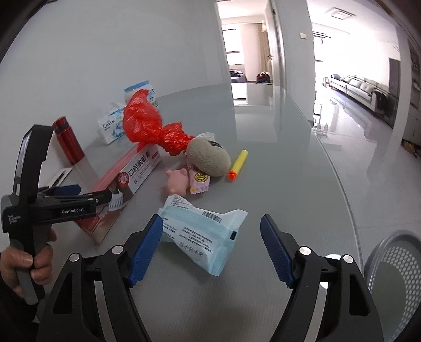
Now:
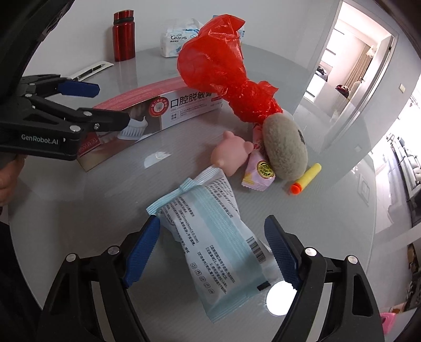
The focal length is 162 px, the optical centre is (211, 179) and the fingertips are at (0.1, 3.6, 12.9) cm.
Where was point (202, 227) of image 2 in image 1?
[174, 221]
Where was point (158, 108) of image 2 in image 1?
[124, 180]
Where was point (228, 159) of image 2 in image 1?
[176, 186]
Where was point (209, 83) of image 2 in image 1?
[145, 143]
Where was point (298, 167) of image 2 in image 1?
[220, 161]
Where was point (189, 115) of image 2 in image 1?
[144, 175]
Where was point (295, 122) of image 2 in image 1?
[205, 137]
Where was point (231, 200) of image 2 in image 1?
[185, 202]
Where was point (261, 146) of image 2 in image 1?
[193, 165]
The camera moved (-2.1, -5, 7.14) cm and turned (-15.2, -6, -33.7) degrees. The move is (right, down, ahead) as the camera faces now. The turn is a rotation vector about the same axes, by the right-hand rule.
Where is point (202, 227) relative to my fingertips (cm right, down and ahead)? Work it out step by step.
Same point in image 1: (174, 221)
Lens distortion: small
Corrected for the turn = (174, 221) rotated by (15.2, 6, 33.7) degrees = (187, 157)
Parallax in y = 157 − 227 = -70 px
Pixels from centre = 157 − 179 = -22 px
Depth = (focal length × move down − pixels from centre × move ahead) ÷ parallax = (162 × (-5) − (-22) × 7.14) ÷ (-70) = (-810 − (-157.08)) ÷ (-70) = -652.92 ÷ (-70) = 9.3 cm
Right of the camera = (x − centre x) × depth ÷ focal length = (202 − 211) × 9.3 ÷ 162 = -0.5 cm
Down from the camera = (y − centre y) × depth ÷ focal length = (227 − 179) × 9.3 ÷ 162 = 2.8 cm
Offset = (right, down, depth) − fingertips = (-0.5, 2.8, 9.3) − (0.1, 3.6, 12.9) = (-0.6, -0.8, -3.6) cm
Is that point where the fingertips would close? maybe
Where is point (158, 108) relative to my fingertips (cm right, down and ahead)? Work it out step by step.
Same point in image 1: (124, 180)
Lens distortion: too large to triangulate
Depth ≈ 15.8 cm
Right of the camera ≈ -5.7 cm
Down from the camera ≈ -7.8 cm
Offset = (right, down, depth) − fingertips = (-5.7, -7.8, 15.8) − (0.1, 3.6, 12.9) = (-5.8, -11.4, 2.9) cm
Is that point where the fingertips would close? no
